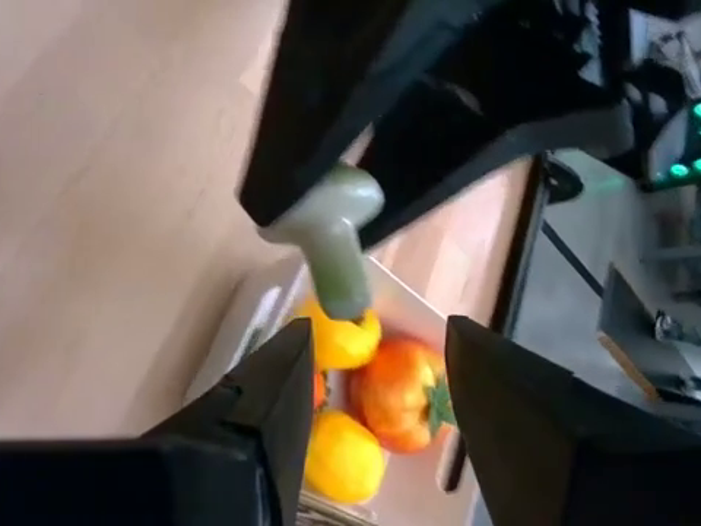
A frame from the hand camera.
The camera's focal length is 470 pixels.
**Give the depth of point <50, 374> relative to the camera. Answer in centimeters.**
About 23.8 centimetres

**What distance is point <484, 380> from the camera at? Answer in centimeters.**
About 8.4 centimetres

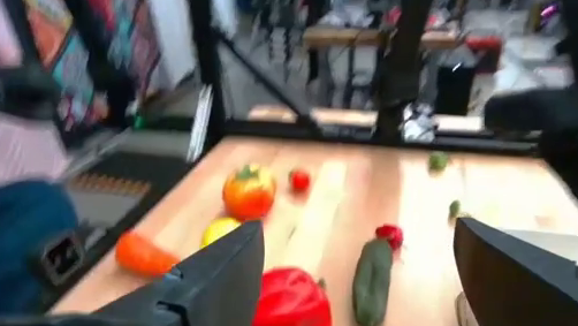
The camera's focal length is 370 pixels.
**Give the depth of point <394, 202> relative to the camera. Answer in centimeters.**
About 57.6 centimetres

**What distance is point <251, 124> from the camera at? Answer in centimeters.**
About 84.2 centimetres

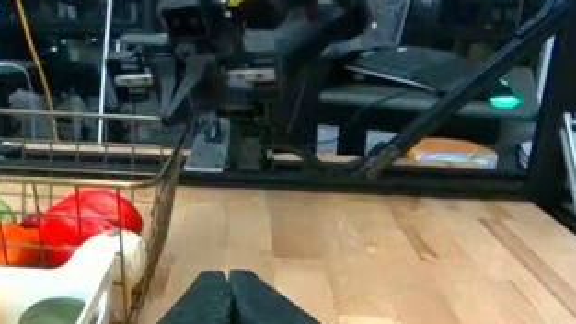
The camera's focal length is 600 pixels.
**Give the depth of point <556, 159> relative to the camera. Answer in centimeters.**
About 78.4 centimetres

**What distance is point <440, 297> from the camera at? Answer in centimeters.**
About 52.5 centimetres

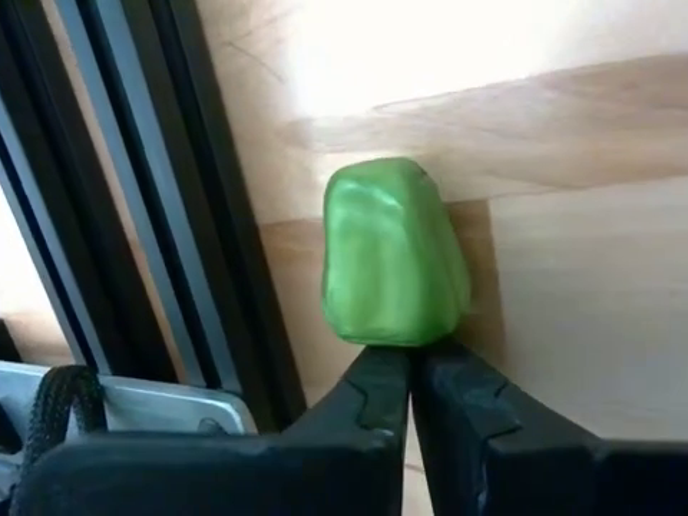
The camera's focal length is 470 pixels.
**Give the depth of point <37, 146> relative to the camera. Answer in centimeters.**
About 15.1 centimetres

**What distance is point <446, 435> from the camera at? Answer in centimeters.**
About 6.4 centimetres

